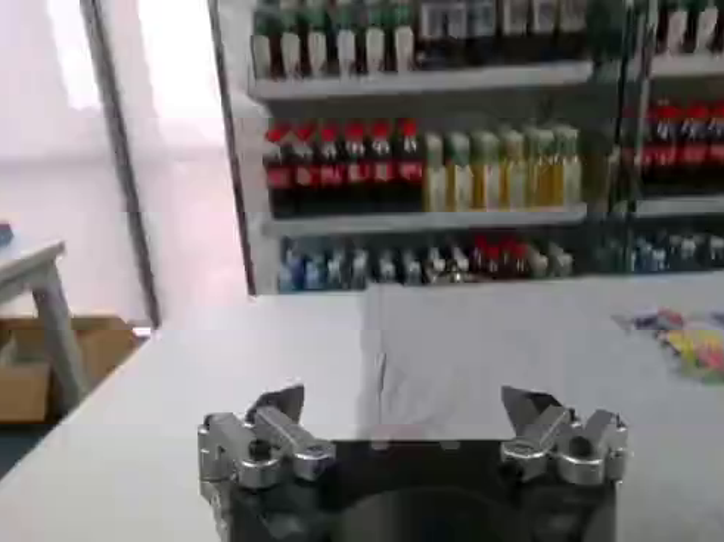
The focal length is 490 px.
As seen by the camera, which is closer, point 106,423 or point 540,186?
point 106,423

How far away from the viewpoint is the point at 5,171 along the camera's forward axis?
200.6 centimetres

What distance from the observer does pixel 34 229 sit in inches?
81.75

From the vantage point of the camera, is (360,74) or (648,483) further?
(360,74)

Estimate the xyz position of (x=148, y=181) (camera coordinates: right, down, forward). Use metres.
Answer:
(-0.861, -0.359, 1.986)

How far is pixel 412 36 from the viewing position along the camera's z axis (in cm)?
124.4

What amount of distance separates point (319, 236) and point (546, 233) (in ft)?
2.386

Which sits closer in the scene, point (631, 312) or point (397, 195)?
point (631, 312)

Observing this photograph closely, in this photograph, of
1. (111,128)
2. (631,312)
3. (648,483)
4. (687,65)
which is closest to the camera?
(648,483)

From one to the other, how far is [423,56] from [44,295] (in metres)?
1.048

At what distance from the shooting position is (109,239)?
81.57 inches

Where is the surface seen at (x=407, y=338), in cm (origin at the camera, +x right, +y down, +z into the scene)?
(4.6, 6.7, 48.5)

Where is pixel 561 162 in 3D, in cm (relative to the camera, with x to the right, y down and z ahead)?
(53.4, -29.0, 128.9)

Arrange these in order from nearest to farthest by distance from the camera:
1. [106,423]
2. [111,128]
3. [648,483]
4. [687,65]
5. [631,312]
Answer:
[648,483], [106,423], [631,312], [687,65], [111,128]

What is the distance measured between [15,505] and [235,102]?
3.571 ft

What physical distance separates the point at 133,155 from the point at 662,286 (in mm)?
1939

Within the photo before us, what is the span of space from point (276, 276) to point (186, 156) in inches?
31.52

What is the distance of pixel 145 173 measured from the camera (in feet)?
6.482

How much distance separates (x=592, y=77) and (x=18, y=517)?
1404mm

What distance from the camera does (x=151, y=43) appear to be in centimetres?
182.1

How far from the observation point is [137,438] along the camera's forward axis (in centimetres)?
35.7

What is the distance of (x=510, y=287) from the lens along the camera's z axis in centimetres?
59.3

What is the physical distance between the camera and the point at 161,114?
6.236 feet
